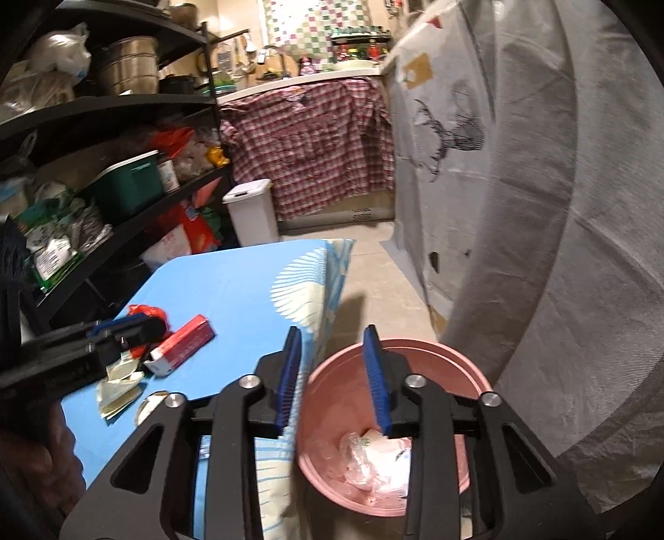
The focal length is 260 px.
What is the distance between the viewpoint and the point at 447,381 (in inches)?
12.75

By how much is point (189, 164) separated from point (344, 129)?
72.8 centimetres

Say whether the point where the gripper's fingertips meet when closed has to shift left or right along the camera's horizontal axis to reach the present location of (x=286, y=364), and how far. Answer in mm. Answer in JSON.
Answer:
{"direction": "left", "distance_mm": 18}

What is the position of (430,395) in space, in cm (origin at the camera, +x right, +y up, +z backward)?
(3.1, -3.9, -7.0)

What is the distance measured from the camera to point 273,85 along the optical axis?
96.1 cm

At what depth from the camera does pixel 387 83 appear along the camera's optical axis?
2.963 feet

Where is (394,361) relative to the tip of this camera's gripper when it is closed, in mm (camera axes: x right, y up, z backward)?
(24, 1, 35)

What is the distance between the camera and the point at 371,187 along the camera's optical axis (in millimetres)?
1235

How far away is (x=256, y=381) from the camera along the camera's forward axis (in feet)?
0.25

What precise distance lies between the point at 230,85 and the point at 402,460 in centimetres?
201.1

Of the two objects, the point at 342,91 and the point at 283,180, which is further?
the point at 283,180

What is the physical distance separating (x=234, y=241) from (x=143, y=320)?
1.15 metres

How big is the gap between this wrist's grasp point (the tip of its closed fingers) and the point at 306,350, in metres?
0.21

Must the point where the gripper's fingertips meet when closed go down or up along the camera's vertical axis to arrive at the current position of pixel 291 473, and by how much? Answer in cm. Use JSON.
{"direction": "down", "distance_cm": 15.9}

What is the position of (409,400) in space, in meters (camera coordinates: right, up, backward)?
(0.025, -0.042, -0.073)

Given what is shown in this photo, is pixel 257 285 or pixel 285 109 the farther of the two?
pixel 285 109

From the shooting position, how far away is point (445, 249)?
53.7cm

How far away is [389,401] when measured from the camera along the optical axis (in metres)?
0.07

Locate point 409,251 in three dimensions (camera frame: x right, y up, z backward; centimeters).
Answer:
(31.2, 8.2, -99.0)

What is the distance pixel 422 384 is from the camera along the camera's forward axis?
76 mm

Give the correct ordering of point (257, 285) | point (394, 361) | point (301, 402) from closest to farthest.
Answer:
point (394, 361) < point (301, 402) < point (257, 285)

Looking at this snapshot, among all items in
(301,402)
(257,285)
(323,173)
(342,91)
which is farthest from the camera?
(323,173)

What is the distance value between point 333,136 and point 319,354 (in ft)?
3.49

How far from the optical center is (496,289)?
29.7 cm

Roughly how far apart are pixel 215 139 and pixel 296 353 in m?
1.32

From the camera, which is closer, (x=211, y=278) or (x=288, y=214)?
(x=211, y=278)

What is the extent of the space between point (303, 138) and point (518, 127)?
3.560ft
